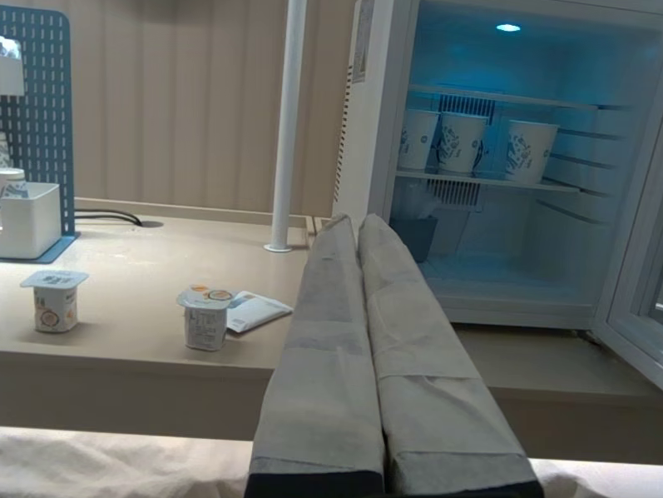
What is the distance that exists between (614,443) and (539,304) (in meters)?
0.201

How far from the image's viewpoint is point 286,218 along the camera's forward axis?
106.4cm

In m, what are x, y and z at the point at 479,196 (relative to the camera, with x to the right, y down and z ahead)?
(0.255, -0.090, 0.956)

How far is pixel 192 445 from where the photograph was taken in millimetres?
879

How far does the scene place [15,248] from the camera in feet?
2.794

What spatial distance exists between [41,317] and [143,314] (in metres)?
0.127

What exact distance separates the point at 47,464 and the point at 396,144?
729 mm

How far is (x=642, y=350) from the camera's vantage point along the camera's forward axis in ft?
2.277

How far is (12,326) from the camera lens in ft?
2.103

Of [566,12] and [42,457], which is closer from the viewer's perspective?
[566,12]

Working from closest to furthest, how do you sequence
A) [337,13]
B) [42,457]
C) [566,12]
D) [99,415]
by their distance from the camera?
[99,415] < [566,12] < [42,457] < [337,13]

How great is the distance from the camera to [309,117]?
1225mm

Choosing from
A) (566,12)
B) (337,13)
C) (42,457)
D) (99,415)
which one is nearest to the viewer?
(99,415)

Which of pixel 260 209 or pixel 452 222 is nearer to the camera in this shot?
pixel 452 222

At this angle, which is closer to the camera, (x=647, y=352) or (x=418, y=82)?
(x=647, y=352)

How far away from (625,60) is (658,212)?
0.220m

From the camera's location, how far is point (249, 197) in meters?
1.267

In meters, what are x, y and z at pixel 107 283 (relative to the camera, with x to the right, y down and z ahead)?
(-0.337, 0.052, 0.808)

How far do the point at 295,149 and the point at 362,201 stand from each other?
0.534 meters

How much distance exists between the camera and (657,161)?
69.0 cm

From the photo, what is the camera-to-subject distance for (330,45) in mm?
1186

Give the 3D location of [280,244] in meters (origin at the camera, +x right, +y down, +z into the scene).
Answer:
(-0.100, -0.009, 1.072)

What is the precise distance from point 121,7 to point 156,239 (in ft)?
1.635
